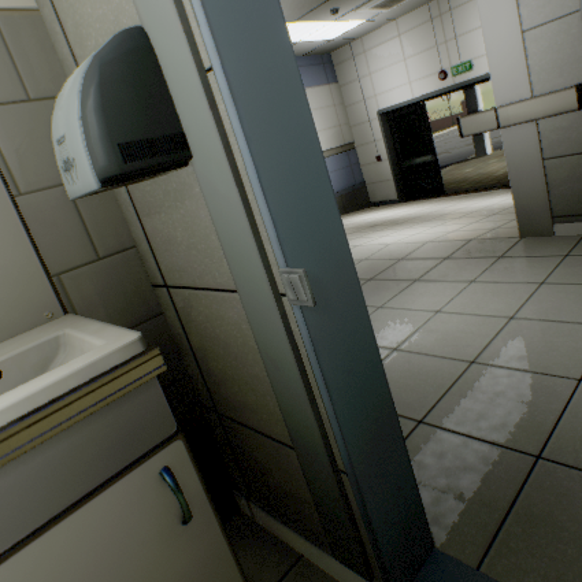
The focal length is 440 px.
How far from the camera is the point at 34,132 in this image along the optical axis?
1.34m

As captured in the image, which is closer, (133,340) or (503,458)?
(133,340)

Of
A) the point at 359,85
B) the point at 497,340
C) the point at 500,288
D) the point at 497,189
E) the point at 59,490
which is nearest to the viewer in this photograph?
the point at 59,490

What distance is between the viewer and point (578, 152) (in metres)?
3.09

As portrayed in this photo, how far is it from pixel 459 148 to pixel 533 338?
19.5 metres

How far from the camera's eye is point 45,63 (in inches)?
52.7

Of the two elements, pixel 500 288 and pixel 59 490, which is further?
pixel 500 288

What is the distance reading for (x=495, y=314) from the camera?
2.58m

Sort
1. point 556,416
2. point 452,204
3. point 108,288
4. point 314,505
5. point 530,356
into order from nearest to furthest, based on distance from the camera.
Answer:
point 314,505 → point 108,288 → point 556,416 → point 530,356 → point 452,204

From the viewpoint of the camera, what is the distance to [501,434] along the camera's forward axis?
169 centimetres

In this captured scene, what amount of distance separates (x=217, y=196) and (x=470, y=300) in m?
2.34

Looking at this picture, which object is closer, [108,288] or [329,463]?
[329,463]

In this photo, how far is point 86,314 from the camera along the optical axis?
1.45m

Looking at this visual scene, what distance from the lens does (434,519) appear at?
4.79 ft

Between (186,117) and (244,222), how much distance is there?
26 cm

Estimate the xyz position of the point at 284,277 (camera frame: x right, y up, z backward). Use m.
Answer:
(-0.01, 0.03, -0.94)

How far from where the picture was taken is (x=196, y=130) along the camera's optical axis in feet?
3.10

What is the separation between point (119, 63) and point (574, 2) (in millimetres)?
3309

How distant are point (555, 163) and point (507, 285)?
1.21 m

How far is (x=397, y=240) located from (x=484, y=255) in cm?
150

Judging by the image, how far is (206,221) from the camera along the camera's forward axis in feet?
3.66

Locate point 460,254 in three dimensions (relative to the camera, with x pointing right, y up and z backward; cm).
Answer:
(153, 34, -379)

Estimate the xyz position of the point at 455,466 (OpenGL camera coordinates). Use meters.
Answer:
(0.62, -0.64, -1.63)
